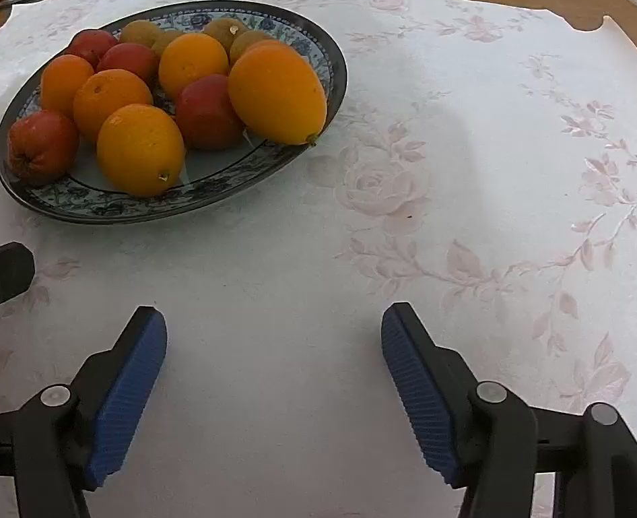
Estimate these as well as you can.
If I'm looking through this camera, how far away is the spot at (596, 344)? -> 122 millimeters
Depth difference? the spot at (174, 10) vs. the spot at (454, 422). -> 141 millimeters
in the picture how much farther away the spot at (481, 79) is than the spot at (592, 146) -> 29 millimeters
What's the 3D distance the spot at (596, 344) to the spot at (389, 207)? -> 96 millimeters
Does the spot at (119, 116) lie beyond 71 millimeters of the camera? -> Yes
